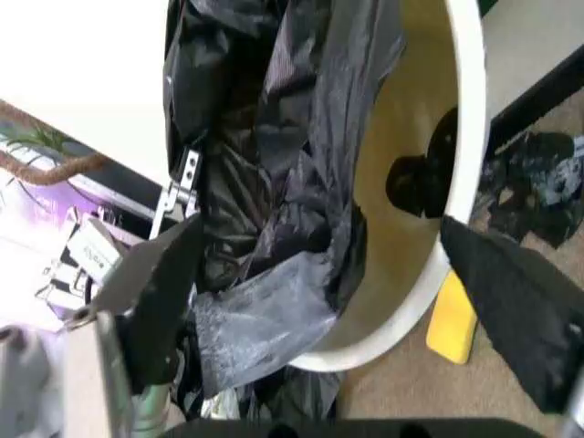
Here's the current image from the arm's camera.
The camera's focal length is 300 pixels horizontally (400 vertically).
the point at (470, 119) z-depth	13 centimetres
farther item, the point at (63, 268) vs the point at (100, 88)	the point at (63, 268)
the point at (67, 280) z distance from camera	99 centimetres
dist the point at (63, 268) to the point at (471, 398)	117 centimetres
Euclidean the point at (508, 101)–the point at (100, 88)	72 centimetres
